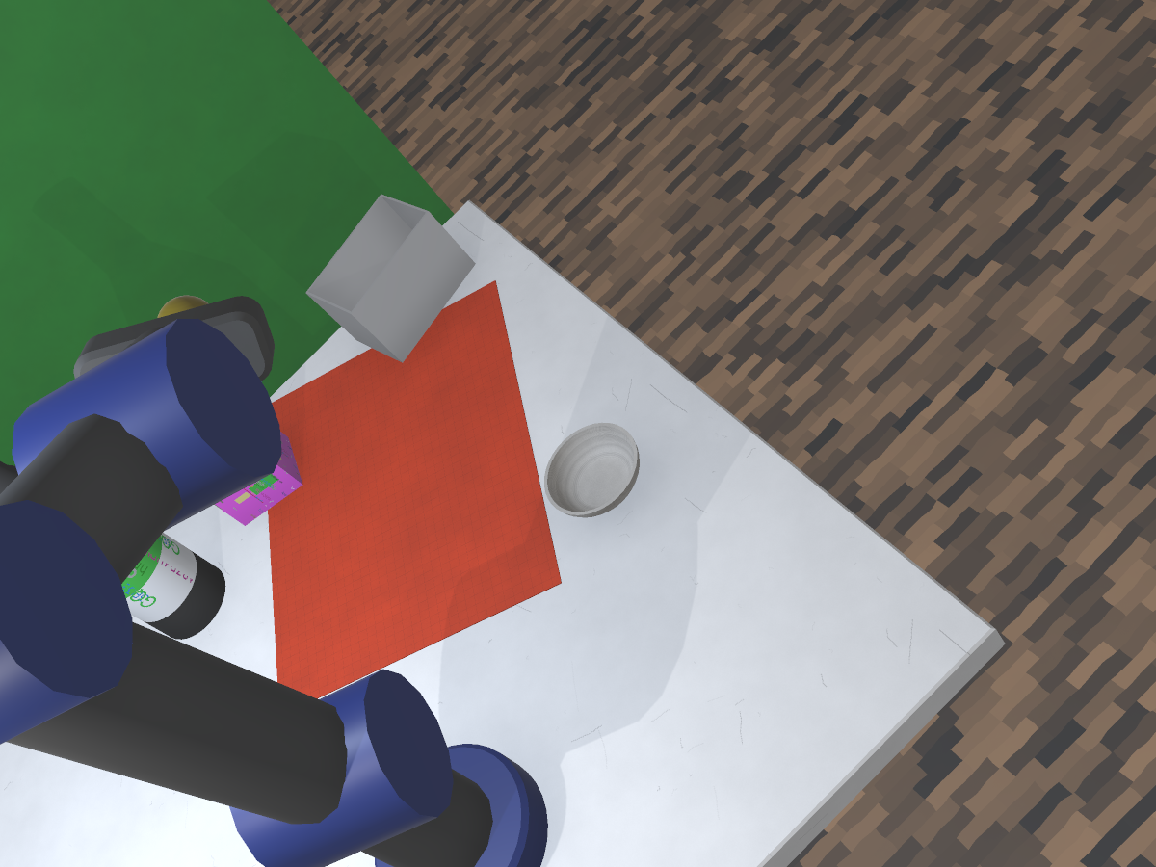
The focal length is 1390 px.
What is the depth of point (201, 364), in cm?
76.9
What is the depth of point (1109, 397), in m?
1.65
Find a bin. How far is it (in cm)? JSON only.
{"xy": [400, 283], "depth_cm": 129.4}
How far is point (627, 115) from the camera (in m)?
2.33
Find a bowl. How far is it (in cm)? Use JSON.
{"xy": [592, 470], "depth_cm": 114.0}
